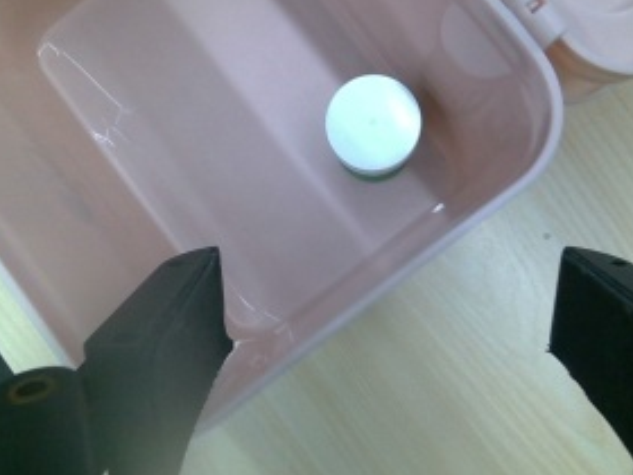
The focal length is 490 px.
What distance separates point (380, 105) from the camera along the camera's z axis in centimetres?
20.5

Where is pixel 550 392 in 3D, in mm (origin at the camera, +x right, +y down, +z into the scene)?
(124, 82, 251)

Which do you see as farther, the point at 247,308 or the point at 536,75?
the point at 247,308

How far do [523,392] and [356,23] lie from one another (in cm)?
21.4

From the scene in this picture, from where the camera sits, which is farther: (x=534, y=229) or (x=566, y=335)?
(x=534, y=229)

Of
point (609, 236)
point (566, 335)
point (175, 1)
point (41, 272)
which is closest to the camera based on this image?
point (566, 335)

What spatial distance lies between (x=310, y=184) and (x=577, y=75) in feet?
0.48

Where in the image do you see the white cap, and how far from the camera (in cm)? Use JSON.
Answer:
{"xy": [374, 123], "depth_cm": 20.5}

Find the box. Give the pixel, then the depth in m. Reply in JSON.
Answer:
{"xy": [150, 123], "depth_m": 0.273}

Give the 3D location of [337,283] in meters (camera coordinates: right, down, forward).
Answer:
(0.012, 0.025, 0.262)

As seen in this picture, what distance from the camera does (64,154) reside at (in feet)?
0.77

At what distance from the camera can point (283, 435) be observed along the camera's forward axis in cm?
26.4

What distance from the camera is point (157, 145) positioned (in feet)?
0.89

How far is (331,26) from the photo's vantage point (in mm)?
263

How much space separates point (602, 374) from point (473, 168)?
17.6 centimetres

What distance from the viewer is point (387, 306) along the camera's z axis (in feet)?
0.85

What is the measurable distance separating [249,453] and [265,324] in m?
0.07

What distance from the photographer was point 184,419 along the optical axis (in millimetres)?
80

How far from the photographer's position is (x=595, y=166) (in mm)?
251
